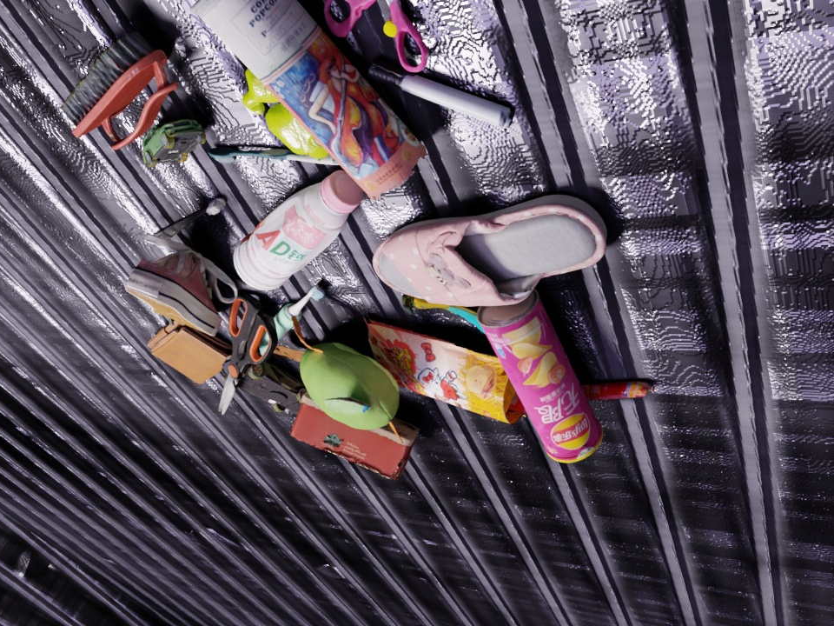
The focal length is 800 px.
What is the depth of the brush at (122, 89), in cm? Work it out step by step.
Edge pixels: (146, 43), (74, 135)
Real span across the view ~ 11.5 cm
Apparent span = sqrt((146 - 74)**2 + (135 - 43)**2) = 117 px
Depth = focal length * real span / apparent span = 800 * 11.5 / 117 = 78.6 cm
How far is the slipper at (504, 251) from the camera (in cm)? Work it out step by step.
Edge pixels: (378, 278), (607, 230)
Real span across the view ~ 23.3 cm
Apparent span = sqrt((607 - 378)**2 + (278 - 230)**2) = 234 px
Depth = focal length * real span / apparent span = 800 * 23.3 / 234 = 79.7 cm
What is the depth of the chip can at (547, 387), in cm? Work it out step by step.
Edge pixels: (506, 306), (581, 460)
Real span across the view ~ 18.8 cm
Apparent span = sqrt((581 - 506)**2 + (460 - 306)**2) = 171 px
Depth = focal length * real span / apparent span = 800 * 18.8 / 171 = 88.0 cm
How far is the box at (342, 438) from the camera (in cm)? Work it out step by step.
Edge pixels: (298, 410), (409, 455)
Real span across the view ~ 17.0 cm
Apparent span = sqrt((409 - 298)**2 + (455 - 410)**2) = 120 px
Depth = focal length * real span / apparent span = 800 * 17.0 / 120 = 113.3 cm
